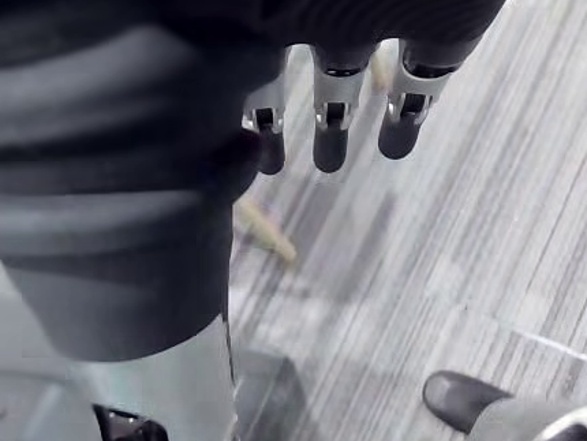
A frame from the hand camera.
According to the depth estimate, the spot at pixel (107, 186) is 47 millimeters from the camera.
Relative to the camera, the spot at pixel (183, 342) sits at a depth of 62 millimeters.
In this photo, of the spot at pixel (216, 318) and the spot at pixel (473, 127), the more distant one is the spot at pixel (473, 127).
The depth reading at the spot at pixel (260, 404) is 578 millimeters.
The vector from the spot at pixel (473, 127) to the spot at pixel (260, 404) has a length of 518 millimeters.
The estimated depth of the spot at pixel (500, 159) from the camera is 618 millimeters.
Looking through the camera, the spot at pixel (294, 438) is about 575 millimeters away.
